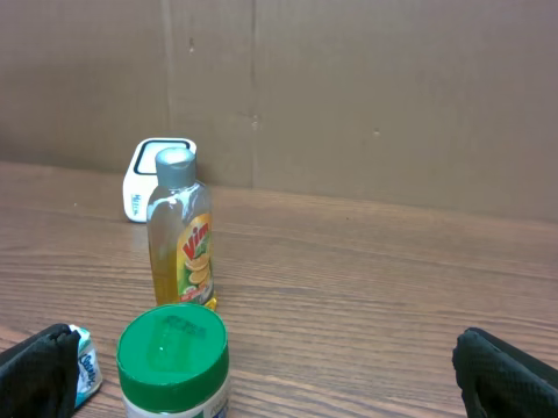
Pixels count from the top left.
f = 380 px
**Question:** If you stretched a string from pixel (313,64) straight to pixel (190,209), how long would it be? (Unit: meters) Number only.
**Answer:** 0.36

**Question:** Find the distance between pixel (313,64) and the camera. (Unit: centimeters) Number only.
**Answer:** 56

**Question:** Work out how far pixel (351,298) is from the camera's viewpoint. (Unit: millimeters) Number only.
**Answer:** 399

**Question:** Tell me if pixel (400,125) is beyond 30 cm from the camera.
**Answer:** yes

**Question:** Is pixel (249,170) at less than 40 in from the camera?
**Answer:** yes

